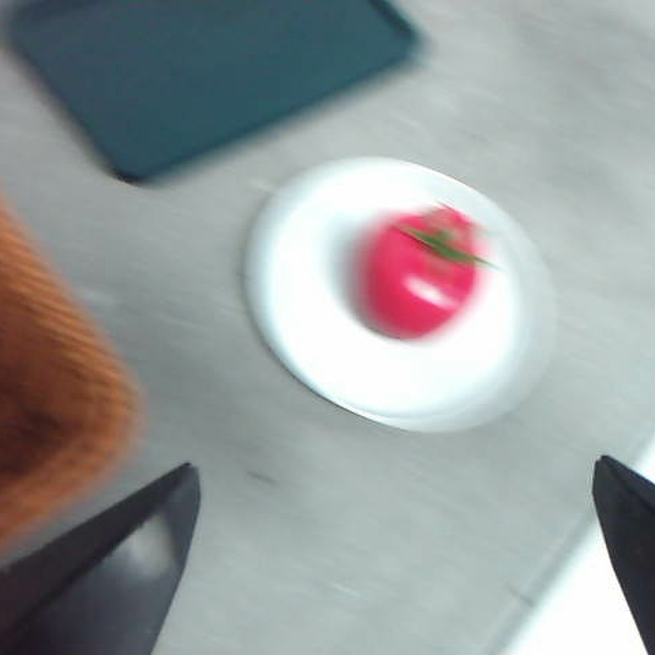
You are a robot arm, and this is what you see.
Q: To centre the wicker basket located at column 44, row 395 in view, should the wrist camera pan right or left?
A: left
Q: For the quickest grab of the plate located at column 453, row 378, should the gripper parked at the left or right edge of the picture be used?
A: right
